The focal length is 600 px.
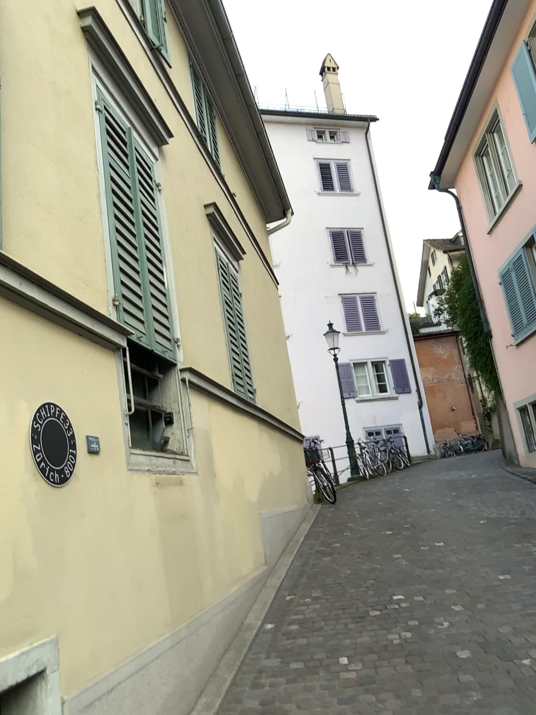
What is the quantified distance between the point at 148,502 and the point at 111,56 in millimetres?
2959

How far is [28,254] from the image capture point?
253 cm

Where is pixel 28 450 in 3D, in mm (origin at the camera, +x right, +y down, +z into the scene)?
(-916, 358, 2273)

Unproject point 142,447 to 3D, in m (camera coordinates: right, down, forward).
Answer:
(-0.78, 0.57, 3.71)

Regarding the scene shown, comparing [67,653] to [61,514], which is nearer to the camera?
[67,653]

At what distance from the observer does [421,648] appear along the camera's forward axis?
3.72 m

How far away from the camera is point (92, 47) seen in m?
3.72

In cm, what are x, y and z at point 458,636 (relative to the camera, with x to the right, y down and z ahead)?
(121, 180, 383)

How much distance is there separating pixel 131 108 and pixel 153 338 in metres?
1.70

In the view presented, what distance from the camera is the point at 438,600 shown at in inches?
178

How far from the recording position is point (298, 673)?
11.8ft

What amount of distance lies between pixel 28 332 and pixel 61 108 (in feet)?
4.61

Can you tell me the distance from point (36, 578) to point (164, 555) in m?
1.23

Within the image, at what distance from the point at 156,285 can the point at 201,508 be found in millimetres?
1601

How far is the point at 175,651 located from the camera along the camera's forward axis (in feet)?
10.2

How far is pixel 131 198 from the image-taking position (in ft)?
13.2

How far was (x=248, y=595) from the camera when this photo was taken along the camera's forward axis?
4.80 metres

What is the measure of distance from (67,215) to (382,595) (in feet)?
12.2

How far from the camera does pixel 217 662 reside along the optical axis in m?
3.71
